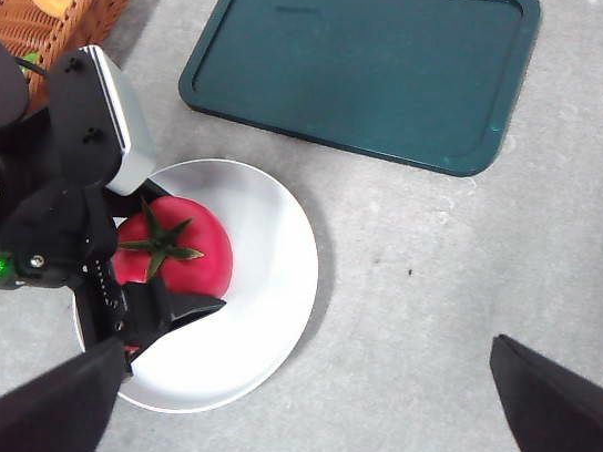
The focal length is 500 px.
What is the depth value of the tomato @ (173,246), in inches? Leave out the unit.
11.4
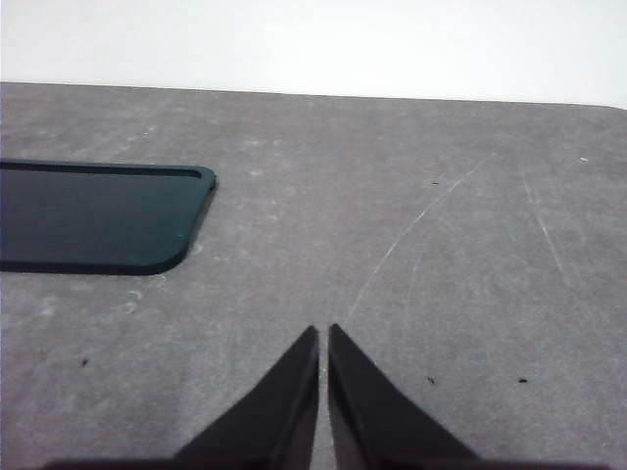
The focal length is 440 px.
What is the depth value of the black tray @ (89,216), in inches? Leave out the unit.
14.7
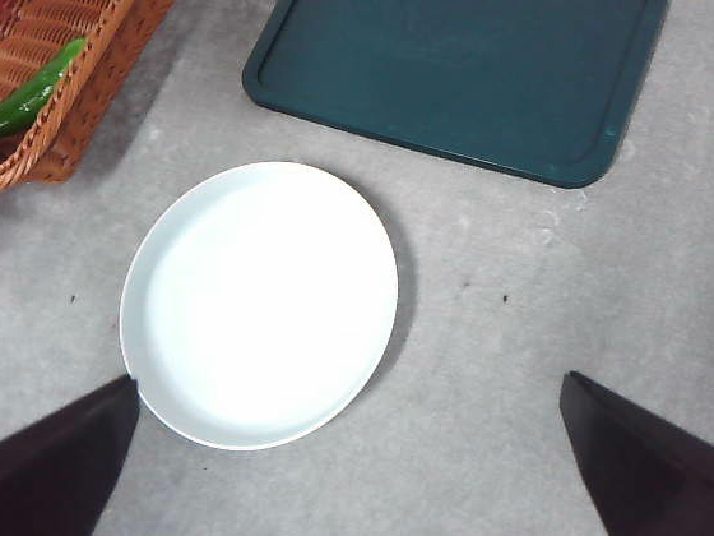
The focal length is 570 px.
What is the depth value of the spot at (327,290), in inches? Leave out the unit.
14.6
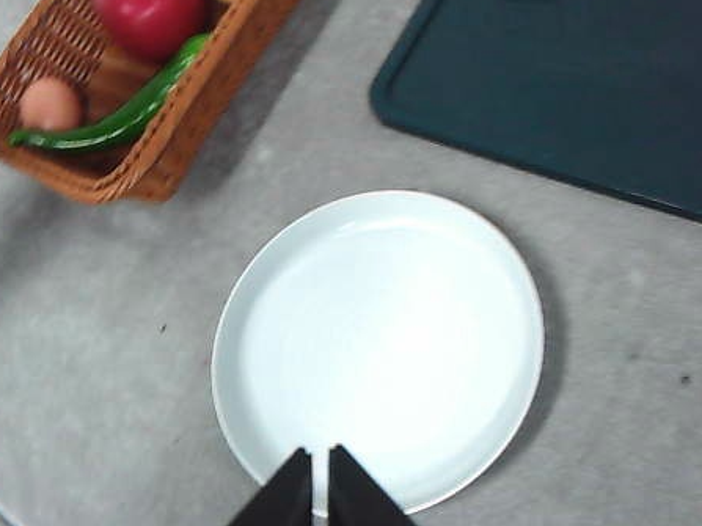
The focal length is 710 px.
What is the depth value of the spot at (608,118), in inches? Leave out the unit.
16.1
